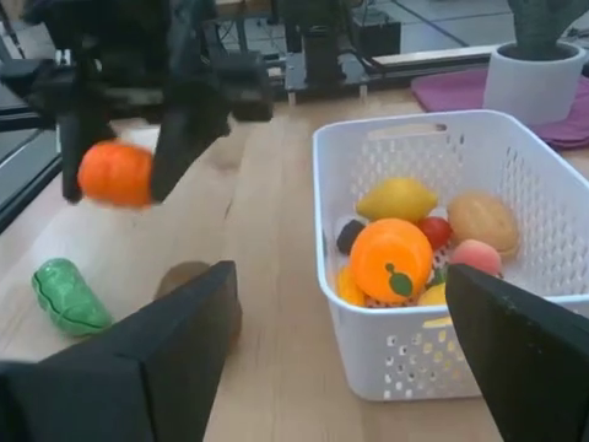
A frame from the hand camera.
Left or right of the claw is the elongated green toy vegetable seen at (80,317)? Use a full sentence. Horizontally, the elongated green toy vegetable seen at (80,317) is offset from the gripper to the left.
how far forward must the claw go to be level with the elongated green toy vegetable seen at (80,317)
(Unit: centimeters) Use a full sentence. Along where the gripper points, the separation between its tips and the elongated green toy vegetable seen at (80,317) is 12.8 centimeters.
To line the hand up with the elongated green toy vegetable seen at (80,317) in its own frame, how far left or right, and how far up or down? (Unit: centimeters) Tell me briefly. Move 16.1 centimeters to the left and 9.9 centimeters down.
